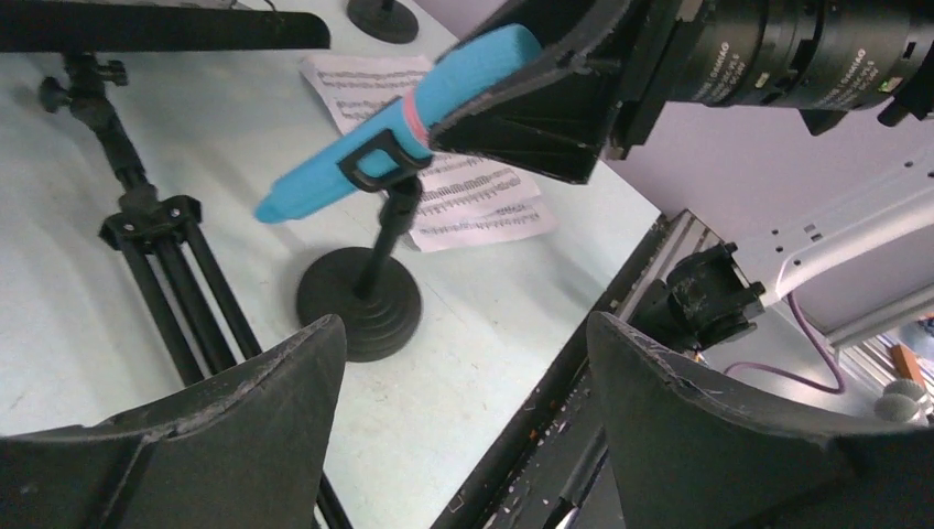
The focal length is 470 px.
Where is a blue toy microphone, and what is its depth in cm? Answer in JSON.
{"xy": [488, 60], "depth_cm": 21.6}
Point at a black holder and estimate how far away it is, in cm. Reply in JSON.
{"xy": [390, 28], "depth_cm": 70.9}
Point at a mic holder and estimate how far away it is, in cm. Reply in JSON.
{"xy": [358, 285], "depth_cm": 40.7}
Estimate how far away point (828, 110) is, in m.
0.218
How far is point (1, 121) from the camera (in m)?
0.401
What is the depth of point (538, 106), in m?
0.209
